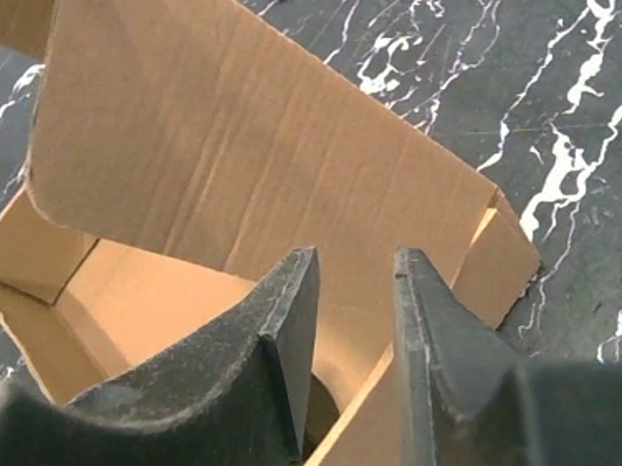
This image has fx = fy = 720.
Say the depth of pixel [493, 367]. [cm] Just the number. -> 8.2
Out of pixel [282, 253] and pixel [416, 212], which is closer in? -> pixel [282, 253]
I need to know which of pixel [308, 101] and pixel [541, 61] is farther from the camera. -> pixel [541, 61]
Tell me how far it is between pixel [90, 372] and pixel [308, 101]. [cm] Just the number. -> 27.4
